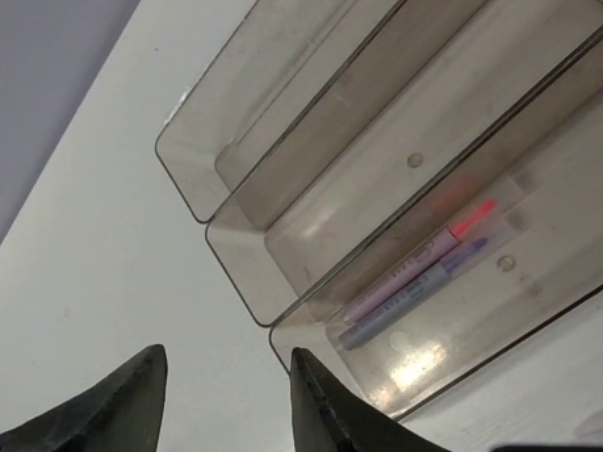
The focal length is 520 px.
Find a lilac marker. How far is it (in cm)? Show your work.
Position in the image: (448, 239)
Edges: (345, 318), (494, 203)
Apparent size = √((494 − 345)² + (318 − 203)²) = 188 px
Physical size ≈ 10.4 cm
Depth = focal length × physical size / apparent size = 520 × 10.4 / 188 = 28.8 cm
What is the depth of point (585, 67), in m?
0.222
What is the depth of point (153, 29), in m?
0.437
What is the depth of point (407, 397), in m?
0.301
